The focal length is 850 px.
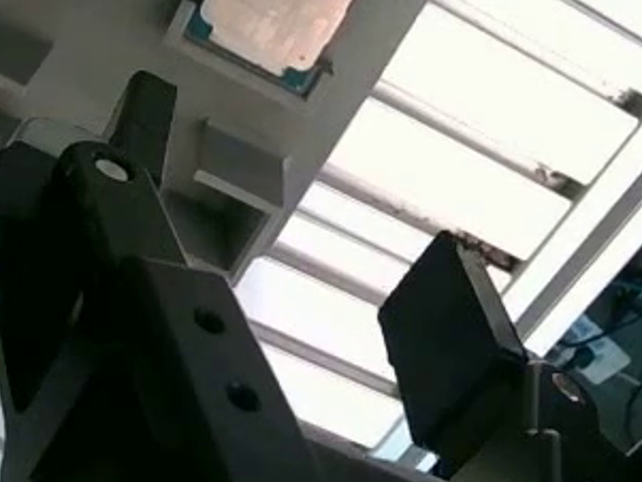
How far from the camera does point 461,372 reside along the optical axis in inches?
5.11

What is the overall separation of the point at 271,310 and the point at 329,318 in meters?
0.025

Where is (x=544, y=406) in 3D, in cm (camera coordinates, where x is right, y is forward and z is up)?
(2.9, 11.2, -2.1)

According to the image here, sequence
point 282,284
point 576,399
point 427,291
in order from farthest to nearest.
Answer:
point 282,284
point 427,291
point 576,399

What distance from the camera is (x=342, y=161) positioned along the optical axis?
329 millimetres

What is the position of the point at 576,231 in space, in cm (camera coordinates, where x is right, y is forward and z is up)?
(10.2, 35.0, 0.4)

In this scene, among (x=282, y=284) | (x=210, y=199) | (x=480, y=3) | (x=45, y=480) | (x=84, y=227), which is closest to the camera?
(x=45, y=480)

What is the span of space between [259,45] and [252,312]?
125 millimetres

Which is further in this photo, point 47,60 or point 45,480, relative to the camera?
point 47,60

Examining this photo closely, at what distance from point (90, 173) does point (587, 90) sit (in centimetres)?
25.5

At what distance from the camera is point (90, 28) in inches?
11.40

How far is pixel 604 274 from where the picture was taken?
1.183ft

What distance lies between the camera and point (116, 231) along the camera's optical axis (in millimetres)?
96

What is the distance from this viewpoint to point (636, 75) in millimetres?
319

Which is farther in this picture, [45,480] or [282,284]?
[282,284]

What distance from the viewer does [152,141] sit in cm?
12.6

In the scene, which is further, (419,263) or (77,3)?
(77,3)

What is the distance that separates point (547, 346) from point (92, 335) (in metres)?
0.312

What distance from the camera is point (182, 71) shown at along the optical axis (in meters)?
0.299

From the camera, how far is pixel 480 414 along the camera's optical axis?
0.411ft

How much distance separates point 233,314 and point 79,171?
0.102 ft

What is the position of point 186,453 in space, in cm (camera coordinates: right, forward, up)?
(-1.2, 7.1, -1.8)

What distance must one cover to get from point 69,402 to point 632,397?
1.502 m
